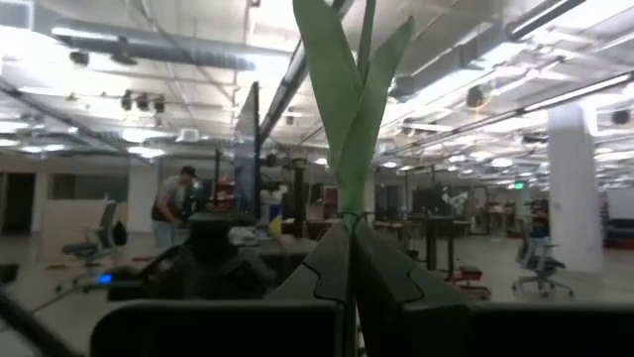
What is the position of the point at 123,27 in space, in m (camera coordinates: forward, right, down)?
(3.172, -1.941, -1.521)

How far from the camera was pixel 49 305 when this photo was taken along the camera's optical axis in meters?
3.23

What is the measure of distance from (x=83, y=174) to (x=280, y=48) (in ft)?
11.83

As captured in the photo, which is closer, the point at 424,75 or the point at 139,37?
the point at 139,37

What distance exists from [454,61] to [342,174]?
13.741 ft

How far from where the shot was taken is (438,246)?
15.384ft

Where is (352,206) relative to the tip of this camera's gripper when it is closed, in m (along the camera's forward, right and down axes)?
(0.000, 0.001, -0.009)

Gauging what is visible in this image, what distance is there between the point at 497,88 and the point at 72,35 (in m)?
4.94

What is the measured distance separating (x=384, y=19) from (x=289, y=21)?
3.241ft

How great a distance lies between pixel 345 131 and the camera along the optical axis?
0.11 m

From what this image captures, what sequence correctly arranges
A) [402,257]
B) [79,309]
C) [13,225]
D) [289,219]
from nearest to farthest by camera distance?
[402,257]
[289,219]
[79,309]
[13,225]

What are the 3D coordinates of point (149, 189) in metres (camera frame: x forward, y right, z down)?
(4.879, -2.578, 0.151)

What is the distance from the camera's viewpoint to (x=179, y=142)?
4981 mm

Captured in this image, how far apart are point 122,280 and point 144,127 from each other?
4.67 meters

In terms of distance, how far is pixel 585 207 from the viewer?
166.71 inches

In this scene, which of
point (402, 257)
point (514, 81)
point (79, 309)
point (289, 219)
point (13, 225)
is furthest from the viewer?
point (13, 225)

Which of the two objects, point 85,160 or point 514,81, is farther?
point 85,160

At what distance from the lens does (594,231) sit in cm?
420.0

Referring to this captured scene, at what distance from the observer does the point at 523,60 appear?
11.940 ft

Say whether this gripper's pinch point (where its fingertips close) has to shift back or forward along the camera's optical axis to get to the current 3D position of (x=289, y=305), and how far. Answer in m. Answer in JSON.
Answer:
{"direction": "back", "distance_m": 0.074}

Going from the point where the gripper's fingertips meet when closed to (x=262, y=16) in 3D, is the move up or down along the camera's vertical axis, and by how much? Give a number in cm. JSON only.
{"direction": "up", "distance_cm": 165.9}

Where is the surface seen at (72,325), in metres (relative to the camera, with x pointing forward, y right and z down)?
(2.821, -2.176, 1.292)

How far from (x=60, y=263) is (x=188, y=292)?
5.24m

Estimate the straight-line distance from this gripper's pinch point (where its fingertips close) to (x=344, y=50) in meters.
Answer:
0.07

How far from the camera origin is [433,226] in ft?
15.25

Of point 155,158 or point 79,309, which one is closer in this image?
point 79,309

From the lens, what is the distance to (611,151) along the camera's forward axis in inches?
181.76
